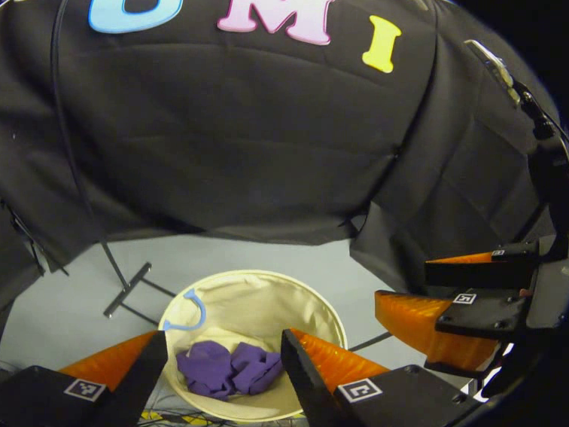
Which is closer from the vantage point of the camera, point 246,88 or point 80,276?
point 246,88

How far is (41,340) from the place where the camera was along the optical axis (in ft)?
1.553

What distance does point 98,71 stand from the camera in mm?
409

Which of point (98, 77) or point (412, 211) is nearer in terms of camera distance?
point (98, 77)

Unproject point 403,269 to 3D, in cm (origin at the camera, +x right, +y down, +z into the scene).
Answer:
(66.9, 33.0, 118.2)

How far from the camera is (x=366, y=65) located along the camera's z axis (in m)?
0.645

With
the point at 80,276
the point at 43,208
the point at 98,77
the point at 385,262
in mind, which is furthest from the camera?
the point at 385,262

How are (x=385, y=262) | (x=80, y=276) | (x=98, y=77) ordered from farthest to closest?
1. (x=385, y=262)
2. (x=80, y=276)
3. (x=98, y=77)

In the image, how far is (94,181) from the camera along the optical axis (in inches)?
25.59

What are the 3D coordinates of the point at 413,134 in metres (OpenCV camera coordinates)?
(0.608, -0.398, 0.929)

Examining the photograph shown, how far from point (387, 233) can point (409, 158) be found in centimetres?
44.7

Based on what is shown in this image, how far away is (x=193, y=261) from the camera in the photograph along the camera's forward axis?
3.434 ft

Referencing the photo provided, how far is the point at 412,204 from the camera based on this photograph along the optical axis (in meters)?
1.047

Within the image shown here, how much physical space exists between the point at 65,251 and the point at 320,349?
1.255 metres

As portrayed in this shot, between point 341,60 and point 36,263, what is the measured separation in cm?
160.4

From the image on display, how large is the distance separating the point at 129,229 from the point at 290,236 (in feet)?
2.624

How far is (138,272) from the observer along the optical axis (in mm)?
900

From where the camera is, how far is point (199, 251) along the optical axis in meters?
1.094

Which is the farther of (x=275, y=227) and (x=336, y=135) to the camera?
(x=275, y=227)

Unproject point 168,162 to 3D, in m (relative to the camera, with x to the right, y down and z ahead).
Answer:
(-0.373, -0.199, 0.712)

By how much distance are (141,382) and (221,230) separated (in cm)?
100.5

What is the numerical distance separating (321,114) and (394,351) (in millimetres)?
1297

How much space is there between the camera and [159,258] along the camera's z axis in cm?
100.4
